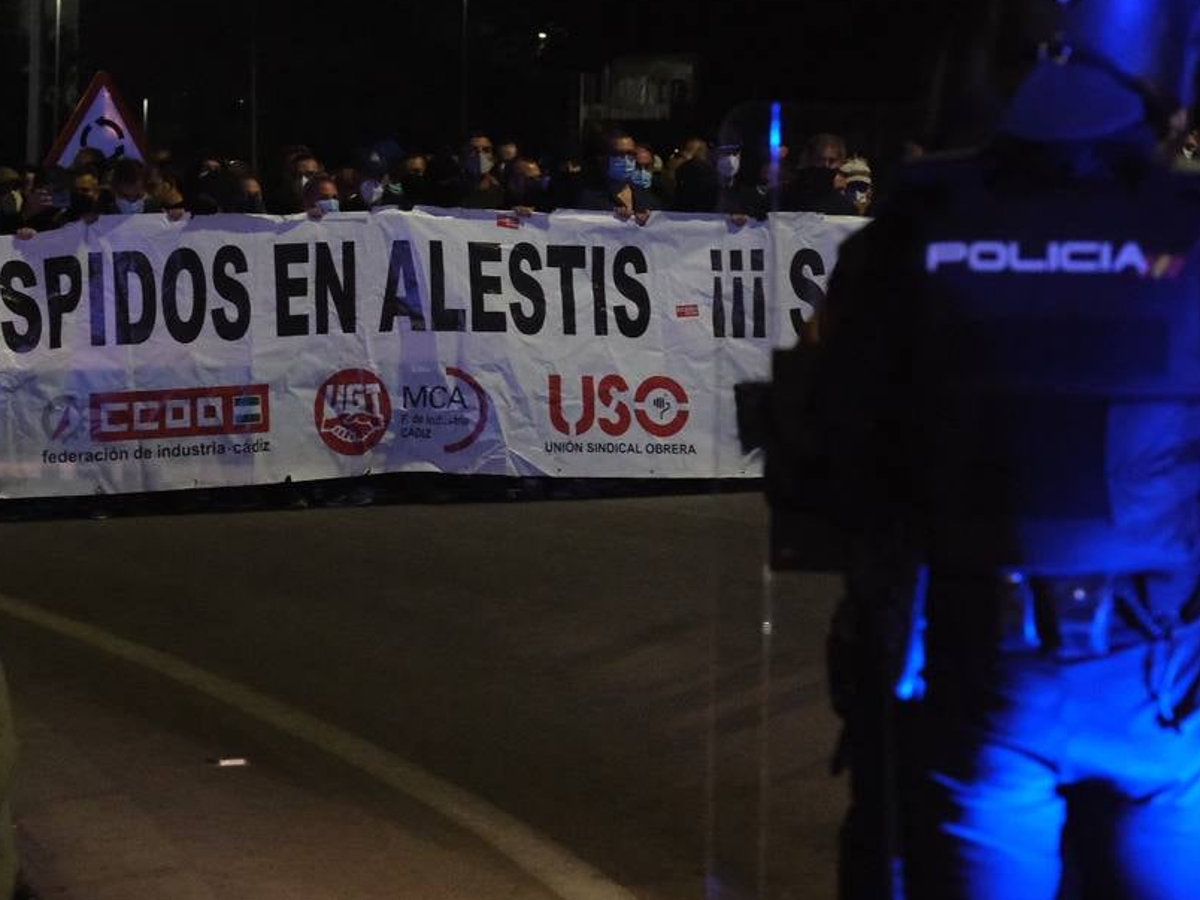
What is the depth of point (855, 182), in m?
16.297
